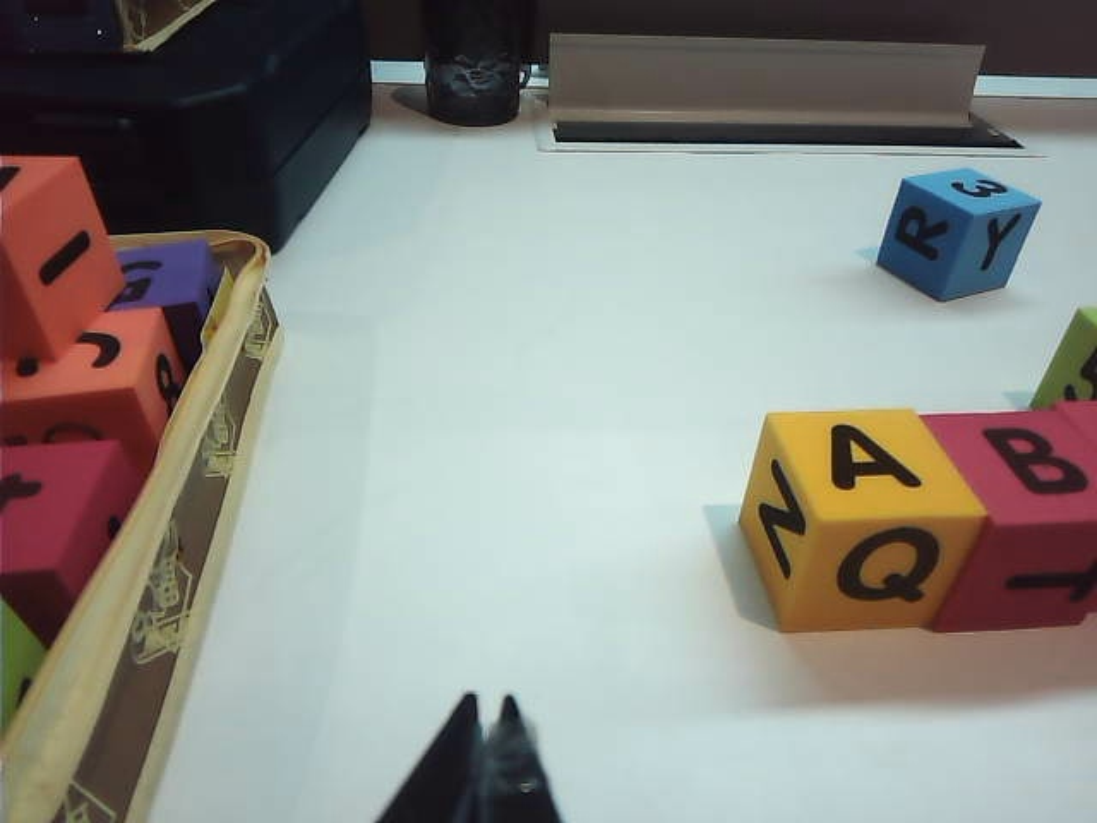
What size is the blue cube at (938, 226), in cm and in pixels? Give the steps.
Physical size ≈ 7.0 cm
Opposite edges: (894, 207), (1014, 261)
Size in pixels = √((1014 - 894)² + (261 - 207)²) = 132 px
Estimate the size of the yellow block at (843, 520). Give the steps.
Physical size ≈ 7.8 cm
Opposite edges: (741, 523), (984, 516)
Size in pixels = √((984 - 741)² + (523 - 516)²) = 243 px
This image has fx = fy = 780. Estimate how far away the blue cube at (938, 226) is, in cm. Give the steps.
Distance = focal length · physical size / size in pixels = 780 · 7.0 / 132 = 41.4 cm
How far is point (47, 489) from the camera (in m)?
0.211
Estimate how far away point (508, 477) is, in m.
0.300
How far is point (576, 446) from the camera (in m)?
0.316
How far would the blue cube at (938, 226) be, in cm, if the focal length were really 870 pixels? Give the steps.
Distance = focal length · physical size / size in pixels = 870 · 7.0 / 132 = 46.1 cm
